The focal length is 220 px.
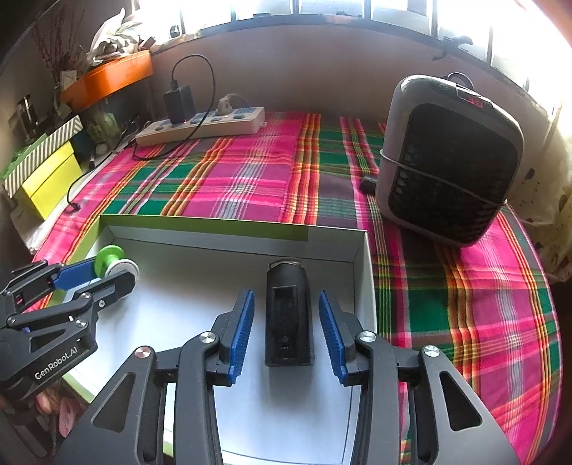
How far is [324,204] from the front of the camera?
205mm

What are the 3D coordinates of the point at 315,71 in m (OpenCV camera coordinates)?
(0.062, -0.333, 0.339)

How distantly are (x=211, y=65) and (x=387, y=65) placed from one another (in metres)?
0.372

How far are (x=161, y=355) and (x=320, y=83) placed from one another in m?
0.475

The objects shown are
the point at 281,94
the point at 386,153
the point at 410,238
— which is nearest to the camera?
the point at 386,153

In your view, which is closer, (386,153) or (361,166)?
(386,153)

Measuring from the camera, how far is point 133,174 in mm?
274

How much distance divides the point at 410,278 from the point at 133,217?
0.233 m

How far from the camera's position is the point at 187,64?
14.00 inches

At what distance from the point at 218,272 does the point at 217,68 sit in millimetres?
462

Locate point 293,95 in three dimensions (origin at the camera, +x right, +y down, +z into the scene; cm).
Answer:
(2.0, -30.0, 38.8)

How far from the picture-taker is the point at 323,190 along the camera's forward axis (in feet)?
0.713

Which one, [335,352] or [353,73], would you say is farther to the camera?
[353,73]

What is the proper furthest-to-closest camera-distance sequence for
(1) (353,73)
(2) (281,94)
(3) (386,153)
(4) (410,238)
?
(2) (281,94)
(1) (353,73)
(4) (410,238)
(3) (386,153)

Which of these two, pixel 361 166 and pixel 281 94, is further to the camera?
pixel 281 94

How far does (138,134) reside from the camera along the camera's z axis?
33.5 centimetres

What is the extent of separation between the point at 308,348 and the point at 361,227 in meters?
0.118

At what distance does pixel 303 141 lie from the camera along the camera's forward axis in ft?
0.973

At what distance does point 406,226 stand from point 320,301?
113 mm

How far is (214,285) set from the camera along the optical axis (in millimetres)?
152

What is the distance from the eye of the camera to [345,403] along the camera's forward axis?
9.8 centimetres

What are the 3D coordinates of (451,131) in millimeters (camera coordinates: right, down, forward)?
(111, -72, 101)

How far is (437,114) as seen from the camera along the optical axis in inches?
3.96
